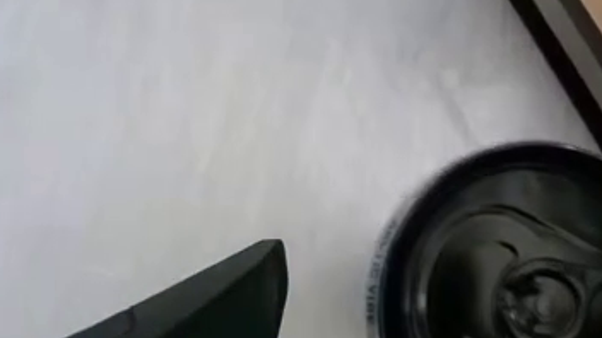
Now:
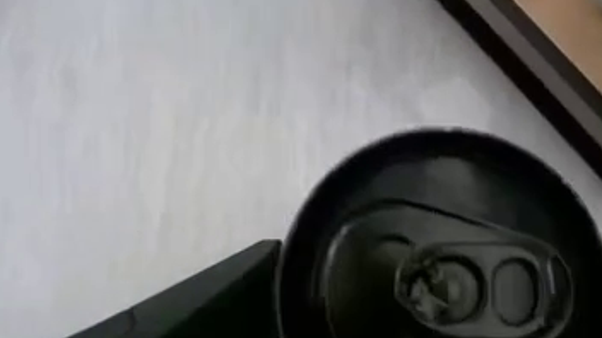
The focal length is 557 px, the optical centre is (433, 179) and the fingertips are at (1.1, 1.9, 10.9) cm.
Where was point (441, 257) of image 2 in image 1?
[543, 271]
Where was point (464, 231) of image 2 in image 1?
[568, 250]
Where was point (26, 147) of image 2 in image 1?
[85, 74]
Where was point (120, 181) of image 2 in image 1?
[173, 126]
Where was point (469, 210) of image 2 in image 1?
[575, 231]
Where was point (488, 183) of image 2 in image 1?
[593, 208]
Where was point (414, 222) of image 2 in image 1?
[522, 233]
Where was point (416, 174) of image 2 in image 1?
[529, 186]
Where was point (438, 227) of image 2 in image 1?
[545, 242]
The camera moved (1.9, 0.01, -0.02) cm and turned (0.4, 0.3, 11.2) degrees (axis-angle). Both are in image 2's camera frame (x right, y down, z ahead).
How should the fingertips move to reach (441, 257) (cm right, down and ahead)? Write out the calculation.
Same point in image 1: (543, 271)
Lens distortion: small
Corrected for the turn = (543, 271) rotated by (-0.4, -0.3, -11.2) degrees = (556, 252)
Disparity in x = 556 − 441 = 115 px
Pixels from centre = 556 − 433 = 123 px
Depth = (focal length × move right − pixels from centre × move ahead) ÷ disparity = (557 × 1.9 − 123 × (-0.02)) ÷ 115 = (1058.3 − (-2.46)) ÷ 115 = 1060.76 ÷ 115 = 9.2 cm
Right of the camera = (x − centre x) × depth ÷ focal length = (441 − 433) × 9.2 ÷ 557 = 0.1 cm
Down from the camera = (y − centre y) × depth ÷ focal length = (257 − 179) × 9.2 ÷ 557 = 1.3 cm
Offset = (right, down, depth) − fingertips = (0.1, 1.3, 9.2) − (1.1, 1.9, 10.9) = (-1.0, -0.6, -1.7) cm
Is that point where the fingertips would close? maybe
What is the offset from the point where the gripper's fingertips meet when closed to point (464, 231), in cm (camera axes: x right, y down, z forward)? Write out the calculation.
Same point in image 1: (568, 250)
Lens distortion: small
Corrected for the turn = (568, 250) rotated by (-0.4, -0.3, -11.2) degrees = (577, 227)
Disparity in x = 577 − 464 = 113 px
Pixels from centre = 577 − 433 = 144 px
Depth = (focal length × move right − pixels from centre × move ahead) ÷ disparity = (557 × 1.9 − 144 × (-0.02)) ÷ 113 = (1058.3 − (-2.88)) ÷ 113 = 1061.18 ÷ 113 = 9.4 cm
Right of the camera = (x − centre x) × depth ÷ focal length = (464 − 433) × 9.4 ÷ 557 = 0.5 cm
Down from the camera = (y − centre y) × depth ÷ focal length = (231 − 179) × 9.4 ÷ 557 = 0.9 cm
Offset = (right, down, depth) − fingertips = (0.5, 0.9, 9.4) − (1.1, 1.9, 10.9) = (-0.6, -1.0, -1.5) cm
Is that point where the fingertips would close? maybe
